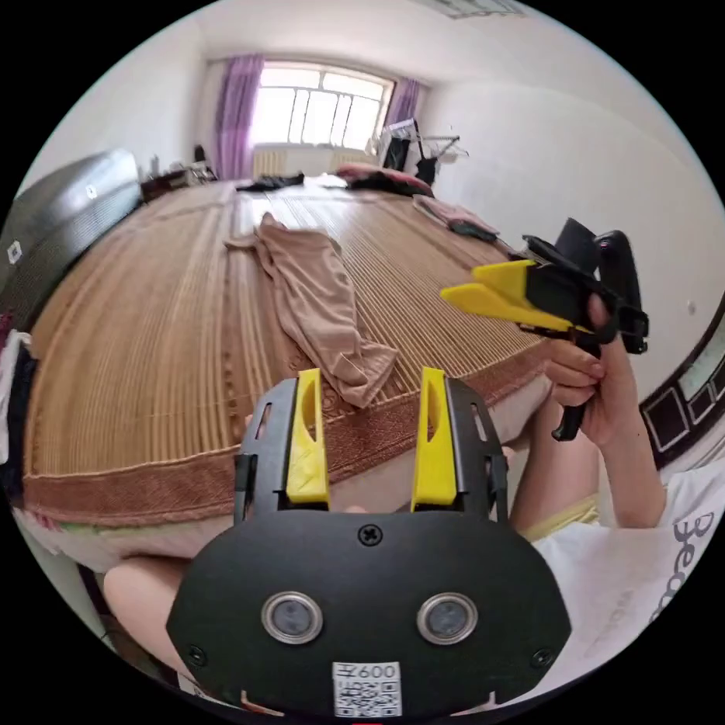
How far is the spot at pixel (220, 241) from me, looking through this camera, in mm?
529 mm
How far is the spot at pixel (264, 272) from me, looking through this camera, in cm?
44.4 cm
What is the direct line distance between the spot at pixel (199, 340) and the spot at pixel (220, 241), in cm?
43.7 cm
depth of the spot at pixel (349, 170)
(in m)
1.398 m
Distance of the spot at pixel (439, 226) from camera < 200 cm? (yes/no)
yes
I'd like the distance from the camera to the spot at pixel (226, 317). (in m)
0.339 m
